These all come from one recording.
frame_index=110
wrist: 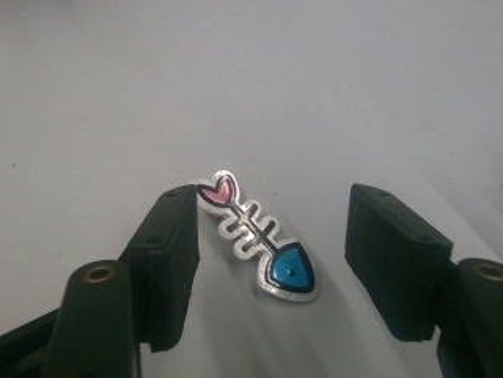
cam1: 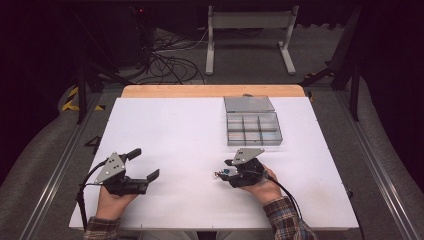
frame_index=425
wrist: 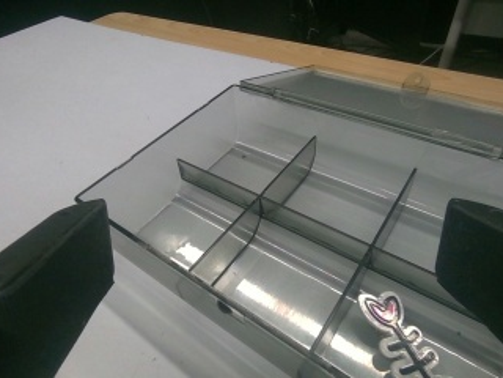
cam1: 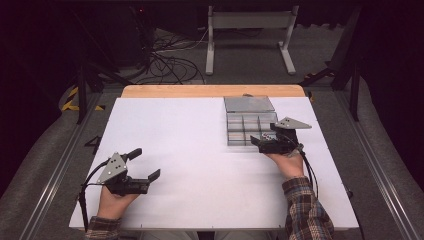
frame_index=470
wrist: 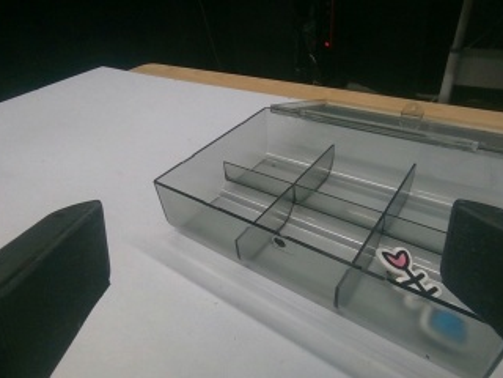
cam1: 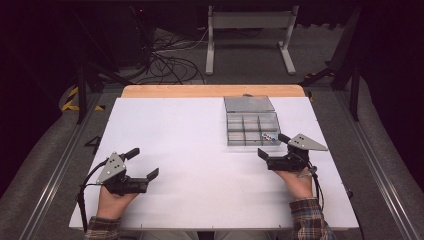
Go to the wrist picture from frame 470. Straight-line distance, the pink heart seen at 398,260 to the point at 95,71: 24 inches.
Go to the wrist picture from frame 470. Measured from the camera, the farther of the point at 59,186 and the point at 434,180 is the point at 59,186.
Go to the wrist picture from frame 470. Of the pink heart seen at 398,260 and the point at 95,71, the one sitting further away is the point at 95,71.
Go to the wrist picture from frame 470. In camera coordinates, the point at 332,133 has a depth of 10 inches.
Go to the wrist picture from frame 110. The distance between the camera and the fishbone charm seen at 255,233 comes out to 5 inches.
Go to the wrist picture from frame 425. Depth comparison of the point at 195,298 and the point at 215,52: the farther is the point at 215,52.
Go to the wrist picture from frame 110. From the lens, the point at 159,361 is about 4 inches away.
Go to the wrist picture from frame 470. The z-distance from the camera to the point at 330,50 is 70 inches.
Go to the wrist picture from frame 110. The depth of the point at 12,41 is 7 inches.
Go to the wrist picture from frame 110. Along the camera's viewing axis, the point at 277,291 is 4 inches out.
